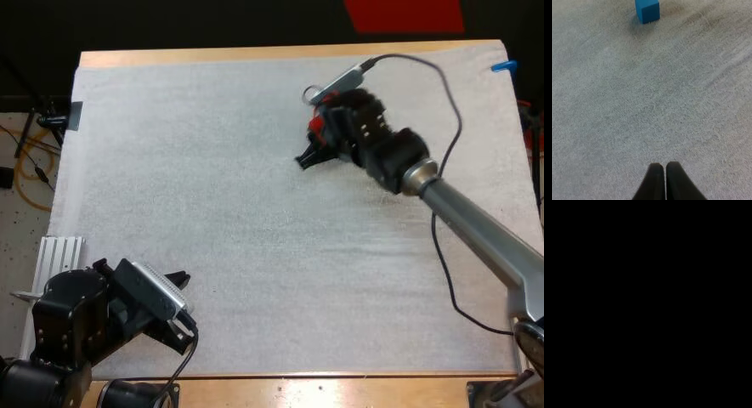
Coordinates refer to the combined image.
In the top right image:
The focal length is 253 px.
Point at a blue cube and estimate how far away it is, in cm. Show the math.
Position in the image: (647, 10)
Opposite edges: (636, 12), (659, 11)
Size in pixels = √((659 − 636)² + (12 − 11)²) = 23 px
Physical size ≈ 4.9 cm
Depth = focal length × physical size ÷ size in pixels = 253 × 4.9 ÷ 23 = 53.9 cm
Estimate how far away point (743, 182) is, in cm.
35.0
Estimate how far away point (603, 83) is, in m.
0.454
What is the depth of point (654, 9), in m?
0.507
